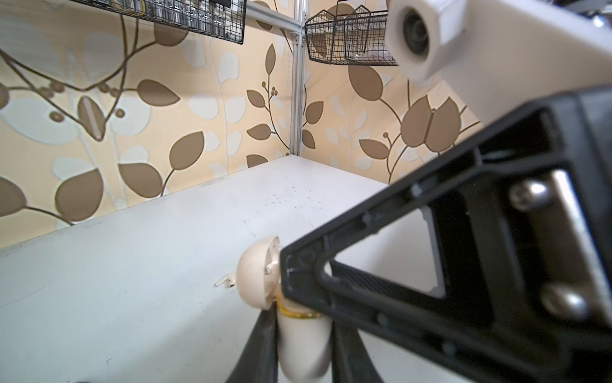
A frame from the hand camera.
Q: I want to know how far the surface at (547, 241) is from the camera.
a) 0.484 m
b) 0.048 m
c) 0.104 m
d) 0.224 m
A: b)
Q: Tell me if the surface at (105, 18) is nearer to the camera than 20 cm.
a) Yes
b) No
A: b)
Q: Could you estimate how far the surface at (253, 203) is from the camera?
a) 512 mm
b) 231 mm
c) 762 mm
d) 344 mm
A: a)
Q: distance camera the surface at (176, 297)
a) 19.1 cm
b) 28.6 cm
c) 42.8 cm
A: b)
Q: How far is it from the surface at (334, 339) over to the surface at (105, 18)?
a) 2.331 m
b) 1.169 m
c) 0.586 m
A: c)
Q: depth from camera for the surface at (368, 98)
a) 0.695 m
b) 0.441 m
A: a)
